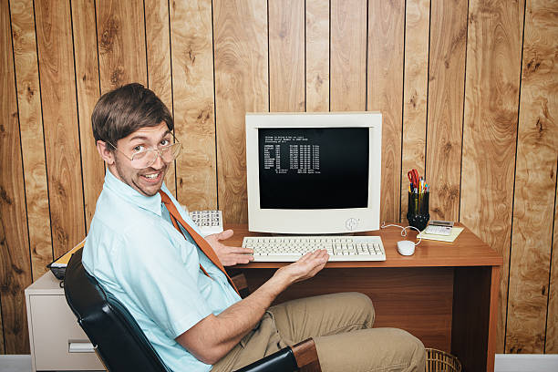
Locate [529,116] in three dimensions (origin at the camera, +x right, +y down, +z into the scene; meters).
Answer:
(1.15, -0.32, 2.15)

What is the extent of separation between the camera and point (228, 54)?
2.14 metres

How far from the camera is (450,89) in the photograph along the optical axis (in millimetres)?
2143

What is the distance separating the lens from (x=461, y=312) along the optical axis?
209cm

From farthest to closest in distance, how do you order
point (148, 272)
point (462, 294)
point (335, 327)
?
1. point (462, 294)
2. point (335, 327)
3. point (148, 272)

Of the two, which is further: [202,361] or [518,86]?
[518,86]

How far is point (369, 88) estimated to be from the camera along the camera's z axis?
2.15m

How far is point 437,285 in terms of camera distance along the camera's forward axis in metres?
2.22

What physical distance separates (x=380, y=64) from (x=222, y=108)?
75 centimetres

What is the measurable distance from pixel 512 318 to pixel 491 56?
1.27 meters

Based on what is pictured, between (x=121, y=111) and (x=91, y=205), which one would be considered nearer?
(x=121, y=111)

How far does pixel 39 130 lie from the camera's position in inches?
87.4

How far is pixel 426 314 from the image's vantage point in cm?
225

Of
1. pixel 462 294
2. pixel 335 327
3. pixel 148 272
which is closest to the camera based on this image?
pixel 148 272

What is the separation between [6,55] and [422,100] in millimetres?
1928

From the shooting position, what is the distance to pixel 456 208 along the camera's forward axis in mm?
2236

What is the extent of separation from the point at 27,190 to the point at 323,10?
1637 mm

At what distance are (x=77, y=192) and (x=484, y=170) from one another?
194cm

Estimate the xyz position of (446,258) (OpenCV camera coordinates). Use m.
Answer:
(0.61, 0.27, 1.72)

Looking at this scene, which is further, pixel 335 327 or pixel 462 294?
pixel 462 294

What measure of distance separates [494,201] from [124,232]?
1754mm

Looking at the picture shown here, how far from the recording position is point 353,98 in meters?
2.16

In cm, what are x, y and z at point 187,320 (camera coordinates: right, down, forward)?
(-23, 34, 117)
